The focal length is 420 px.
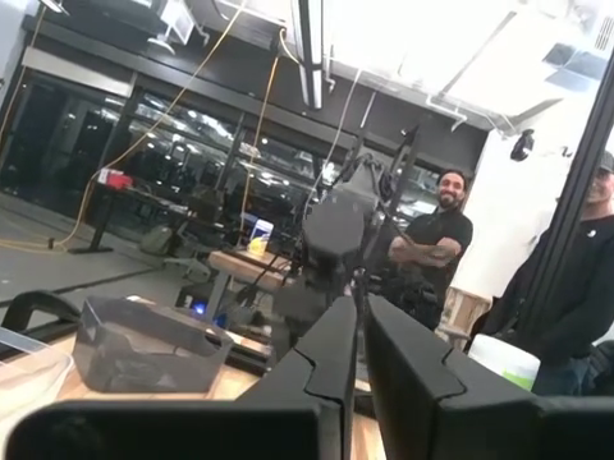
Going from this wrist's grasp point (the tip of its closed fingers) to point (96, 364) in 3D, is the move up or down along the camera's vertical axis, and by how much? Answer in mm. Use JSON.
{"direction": "down", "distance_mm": 151}

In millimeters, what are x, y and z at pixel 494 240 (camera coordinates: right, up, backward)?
(1855, -106, -4007)

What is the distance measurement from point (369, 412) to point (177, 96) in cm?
446.4

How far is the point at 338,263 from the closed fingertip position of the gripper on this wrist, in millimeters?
332

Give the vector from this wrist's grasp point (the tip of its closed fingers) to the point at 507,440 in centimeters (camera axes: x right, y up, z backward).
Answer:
(0.5, -0.1, 6.9)

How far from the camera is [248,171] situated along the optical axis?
4.49 m

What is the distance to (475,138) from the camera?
4353mm

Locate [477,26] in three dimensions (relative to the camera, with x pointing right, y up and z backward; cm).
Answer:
(124.0, 148.1, -294.4)

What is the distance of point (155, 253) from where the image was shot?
4.75 m

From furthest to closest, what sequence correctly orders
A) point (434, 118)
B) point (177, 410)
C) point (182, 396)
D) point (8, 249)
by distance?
1. point (434, 118)
2. point (8, 249)
3. point (182, 396)
4. point (177, 410)

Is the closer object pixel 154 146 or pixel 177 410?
pixel 177 410

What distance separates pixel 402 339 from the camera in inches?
3.06

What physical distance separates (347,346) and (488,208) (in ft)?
14.45

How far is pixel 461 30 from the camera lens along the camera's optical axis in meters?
3.05

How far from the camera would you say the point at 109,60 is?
15.126 ft

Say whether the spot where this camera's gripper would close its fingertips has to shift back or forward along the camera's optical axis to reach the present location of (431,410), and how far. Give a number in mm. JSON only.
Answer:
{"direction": "back", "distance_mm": 50}

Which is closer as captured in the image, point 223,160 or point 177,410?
point 177,410

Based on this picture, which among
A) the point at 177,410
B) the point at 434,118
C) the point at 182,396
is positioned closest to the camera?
the point at 177,410

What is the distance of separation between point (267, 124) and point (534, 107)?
2636 millimetres

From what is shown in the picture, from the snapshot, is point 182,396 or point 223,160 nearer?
point 182,396

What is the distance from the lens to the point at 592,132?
770 mm

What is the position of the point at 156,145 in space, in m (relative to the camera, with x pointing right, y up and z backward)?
(-1.631, 0.927, -4.587)

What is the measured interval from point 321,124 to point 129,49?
225.9cm

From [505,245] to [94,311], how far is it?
13.362 feet

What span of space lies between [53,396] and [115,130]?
15.436 feet

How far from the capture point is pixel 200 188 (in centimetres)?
453.8

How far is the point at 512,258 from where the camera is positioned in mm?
3930
